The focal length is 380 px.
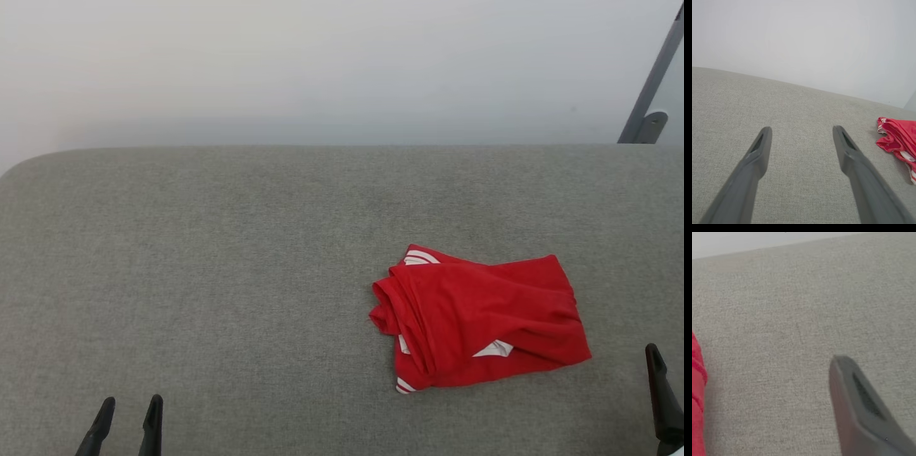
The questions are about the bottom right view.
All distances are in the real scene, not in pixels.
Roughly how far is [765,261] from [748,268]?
0.074 ft

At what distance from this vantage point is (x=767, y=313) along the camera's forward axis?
328 mm

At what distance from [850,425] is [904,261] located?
1.072ft

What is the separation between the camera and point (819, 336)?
0.299 meters

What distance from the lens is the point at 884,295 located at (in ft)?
1.106

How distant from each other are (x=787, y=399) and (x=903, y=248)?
0.238 metres

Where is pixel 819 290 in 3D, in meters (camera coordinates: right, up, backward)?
(0.014, 0.049, -0.351)

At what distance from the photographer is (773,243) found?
63.9 cm

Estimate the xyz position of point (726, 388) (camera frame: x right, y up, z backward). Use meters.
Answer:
(-0.054, -0.031, -0.264)

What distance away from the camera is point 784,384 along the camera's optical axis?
0.263 metres

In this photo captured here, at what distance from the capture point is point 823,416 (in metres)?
0.244

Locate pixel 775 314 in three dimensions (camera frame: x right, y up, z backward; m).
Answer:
(-0.025, 0.025, -0.325)

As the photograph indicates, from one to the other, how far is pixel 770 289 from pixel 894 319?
0.392 ft

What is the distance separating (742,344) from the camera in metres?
0.297

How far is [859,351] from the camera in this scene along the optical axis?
0.284 meters

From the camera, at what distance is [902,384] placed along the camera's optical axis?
259 mm

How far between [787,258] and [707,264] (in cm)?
9.4
